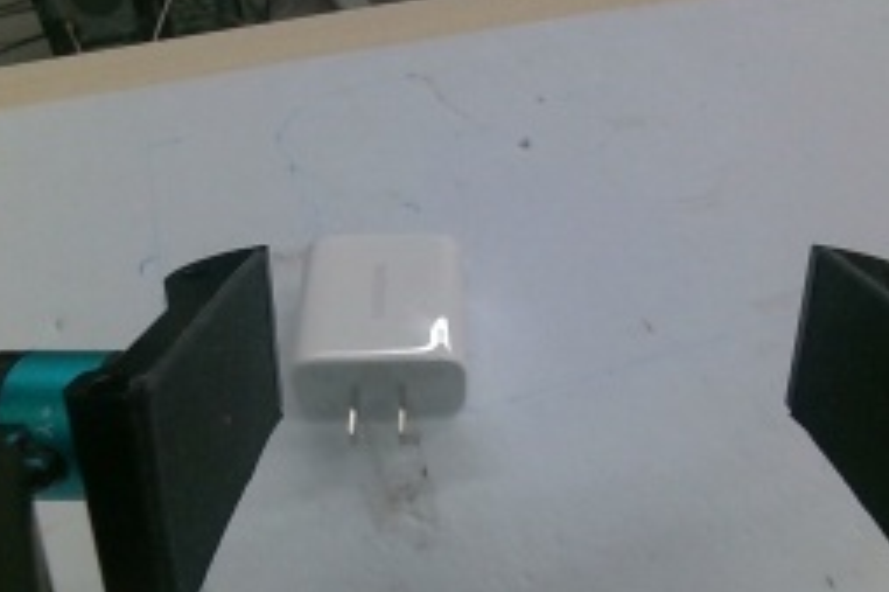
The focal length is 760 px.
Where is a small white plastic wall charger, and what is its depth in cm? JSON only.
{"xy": [376, 327], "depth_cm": 20.4}
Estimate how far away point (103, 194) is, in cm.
28.5
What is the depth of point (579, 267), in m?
0.26
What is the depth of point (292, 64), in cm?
34.8
